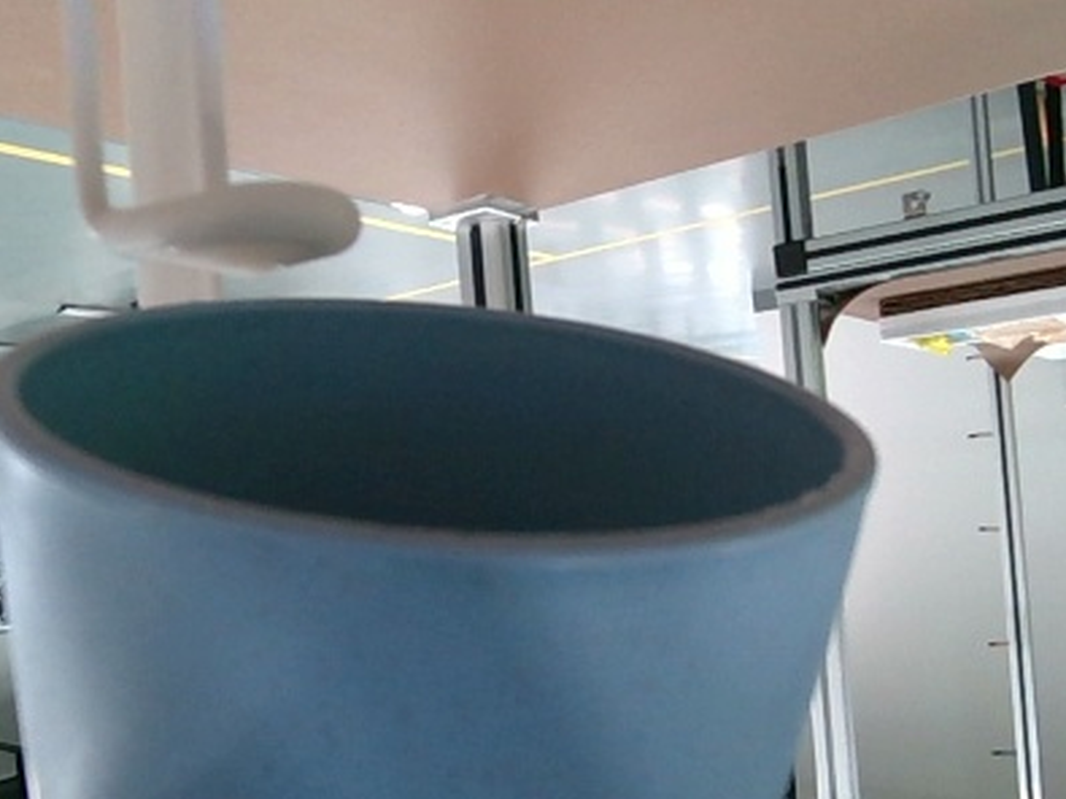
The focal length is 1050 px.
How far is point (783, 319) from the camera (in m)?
1.23
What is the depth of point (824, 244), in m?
1.18
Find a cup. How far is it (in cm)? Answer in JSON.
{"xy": [419, 716], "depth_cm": 7.4}
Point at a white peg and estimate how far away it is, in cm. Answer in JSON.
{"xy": [217, 228], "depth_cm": 10.9}
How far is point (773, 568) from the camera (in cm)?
7.9
